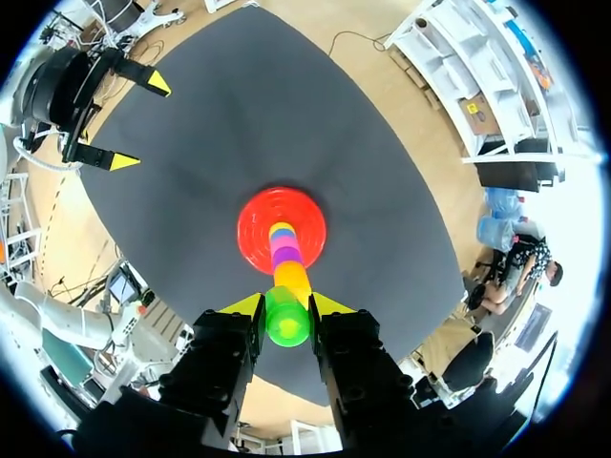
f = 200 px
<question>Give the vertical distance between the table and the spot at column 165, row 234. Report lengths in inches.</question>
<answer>around 0 inches</answer>
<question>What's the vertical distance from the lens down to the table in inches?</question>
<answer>around 15 inches</answer>
